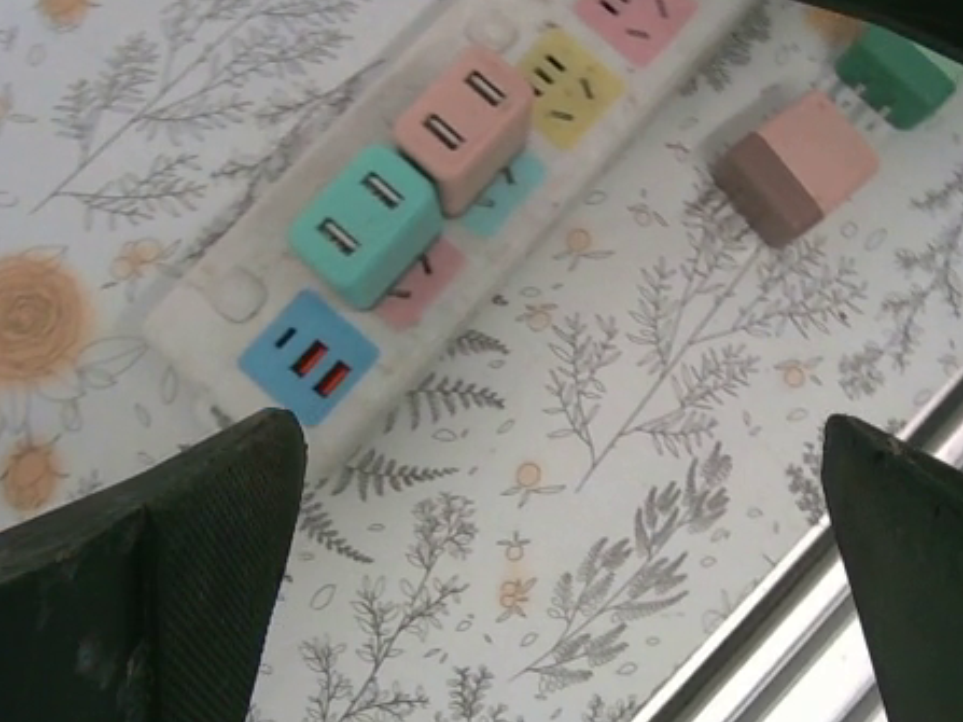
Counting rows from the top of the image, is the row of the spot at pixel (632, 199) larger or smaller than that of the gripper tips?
The row number is smaller for the spot at pixel (632, 199).

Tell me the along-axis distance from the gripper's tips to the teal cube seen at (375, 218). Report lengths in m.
0.093 metres in the pointing direction.

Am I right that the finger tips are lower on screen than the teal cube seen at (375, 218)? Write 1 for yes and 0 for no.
1.

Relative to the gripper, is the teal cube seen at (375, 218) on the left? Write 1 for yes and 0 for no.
1

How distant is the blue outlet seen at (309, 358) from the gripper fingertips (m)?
Estimated at 0.150 metres.

